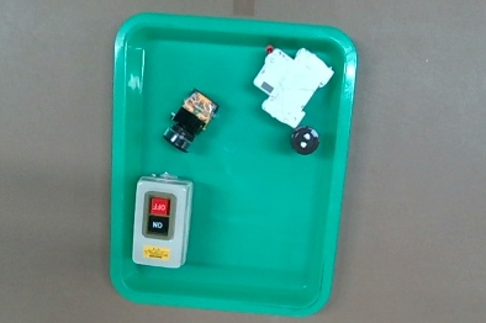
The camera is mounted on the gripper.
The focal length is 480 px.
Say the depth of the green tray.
That's 54.3 centimetres.

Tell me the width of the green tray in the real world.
Just about 26.2 centimetres.

